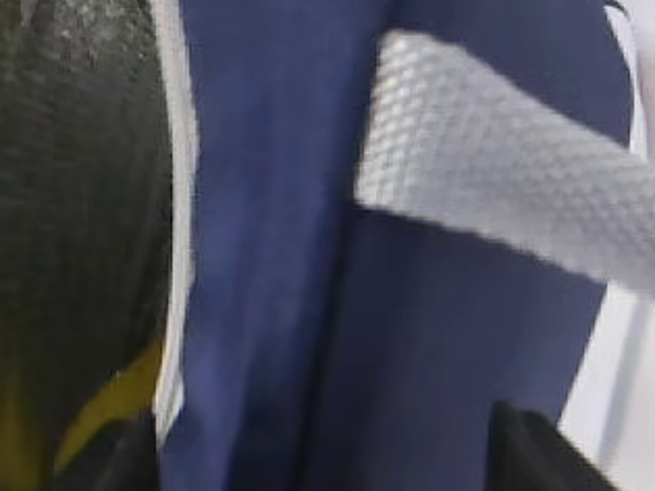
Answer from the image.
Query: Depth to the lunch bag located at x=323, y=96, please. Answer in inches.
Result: 4.3 inches
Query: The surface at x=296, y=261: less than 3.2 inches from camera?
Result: No
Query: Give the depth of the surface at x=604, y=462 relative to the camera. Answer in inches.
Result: 11.5 inches
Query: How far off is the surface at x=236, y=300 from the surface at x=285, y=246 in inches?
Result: 0.3 inches
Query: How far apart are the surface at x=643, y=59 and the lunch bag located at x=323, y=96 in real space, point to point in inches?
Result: 8.5 inches
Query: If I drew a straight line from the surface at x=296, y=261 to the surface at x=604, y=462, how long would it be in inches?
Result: 8.2 inches
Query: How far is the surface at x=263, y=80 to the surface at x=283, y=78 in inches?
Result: 0.1 inches
